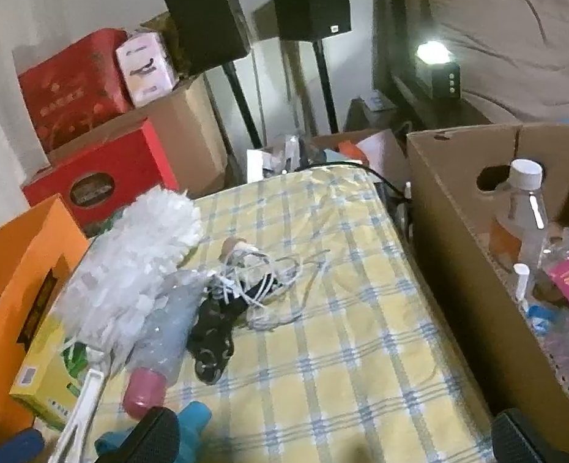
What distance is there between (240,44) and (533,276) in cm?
76.5

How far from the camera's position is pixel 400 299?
0.259 metres

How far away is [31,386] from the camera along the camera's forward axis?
0.210m

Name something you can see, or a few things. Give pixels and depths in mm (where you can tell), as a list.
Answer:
- brown cardboard box [468,261]: 220 mm
- funnel [180,457]

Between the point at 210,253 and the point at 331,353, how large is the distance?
180 millimetres

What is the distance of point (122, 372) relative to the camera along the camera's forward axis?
10.75 inches

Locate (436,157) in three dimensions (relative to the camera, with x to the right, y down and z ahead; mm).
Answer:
(154, -81, 365)

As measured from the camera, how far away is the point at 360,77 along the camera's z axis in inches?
44.06

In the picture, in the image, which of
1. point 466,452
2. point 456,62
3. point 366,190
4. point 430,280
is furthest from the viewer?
point 456,62

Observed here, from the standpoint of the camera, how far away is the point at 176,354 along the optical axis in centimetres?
24.5

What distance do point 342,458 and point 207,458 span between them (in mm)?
84

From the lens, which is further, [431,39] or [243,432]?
[431,39]

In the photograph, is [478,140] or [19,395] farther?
[478,140]

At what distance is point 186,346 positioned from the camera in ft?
0.849

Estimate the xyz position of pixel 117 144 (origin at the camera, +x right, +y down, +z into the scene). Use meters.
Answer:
(-0.334, -0.182, 0.691)

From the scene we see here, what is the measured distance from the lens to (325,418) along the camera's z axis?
19.9 centimetres

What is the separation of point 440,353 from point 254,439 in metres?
0.129

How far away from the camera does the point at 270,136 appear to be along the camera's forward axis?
1204 millimetres
